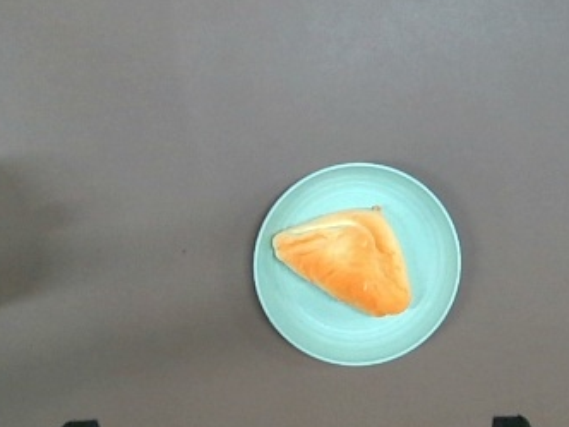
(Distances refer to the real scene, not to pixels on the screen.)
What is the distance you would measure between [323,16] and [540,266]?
32.9 cm

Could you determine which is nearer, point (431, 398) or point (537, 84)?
point (537, 84)

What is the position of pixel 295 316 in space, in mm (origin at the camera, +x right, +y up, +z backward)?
(12, -100, -653)

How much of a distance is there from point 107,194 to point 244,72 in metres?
0.177

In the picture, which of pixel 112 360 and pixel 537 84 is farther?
pixel 112 360

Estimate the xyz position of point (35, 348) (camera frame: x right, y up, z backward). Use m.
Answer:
(-0.244, -0.133, -0.680)

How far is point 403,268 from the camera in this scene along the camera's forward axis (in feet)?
2.090

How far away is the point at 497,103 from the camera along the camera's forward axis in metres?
0.626

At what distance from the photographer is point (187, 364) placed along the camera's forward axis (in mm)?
677

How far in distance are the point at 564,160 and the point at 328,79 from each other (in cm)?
24.8

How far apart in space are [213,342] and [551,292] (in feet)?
1.128

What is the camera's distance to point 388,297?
2.075 ft

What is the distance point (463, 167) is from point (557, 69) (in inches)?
5.23

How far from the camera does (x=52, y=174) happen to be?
653 mm

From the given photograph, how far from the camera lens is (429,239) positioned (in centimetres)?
64.1

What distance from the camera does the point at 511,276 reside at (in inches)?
25.66

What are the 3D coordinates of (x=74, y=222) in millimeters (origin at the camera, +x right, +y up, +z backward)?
(-201, -8, -659)

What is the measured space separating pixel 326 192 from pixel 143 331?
0.228 meters

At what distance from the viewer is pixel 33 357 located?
0.681m

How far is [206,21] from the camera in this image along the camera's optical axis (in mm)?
625

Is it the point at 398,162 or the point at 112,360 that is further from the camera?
the point at 112,360
